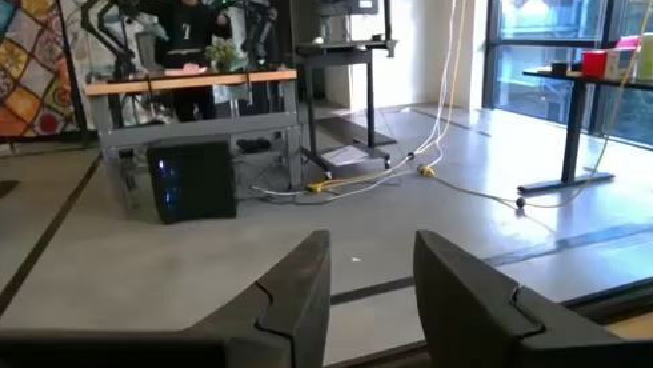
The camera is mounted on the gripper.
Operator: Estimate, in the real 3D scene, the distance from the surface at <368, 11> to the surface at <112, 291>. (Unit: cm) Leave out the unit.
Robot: 242.8
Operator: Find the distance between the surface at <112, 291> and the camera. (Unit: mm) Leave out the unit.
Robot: 2049
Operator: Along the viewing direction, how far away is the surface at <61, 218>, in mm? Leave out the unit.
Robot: 2871
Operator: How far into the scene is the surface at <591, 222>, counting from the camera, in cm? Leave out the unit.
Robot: 244.0
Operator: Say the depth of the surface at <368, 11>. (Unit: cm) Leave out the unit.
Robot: 309.4
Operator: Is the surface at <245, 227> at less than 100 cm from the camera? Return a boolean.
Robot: False
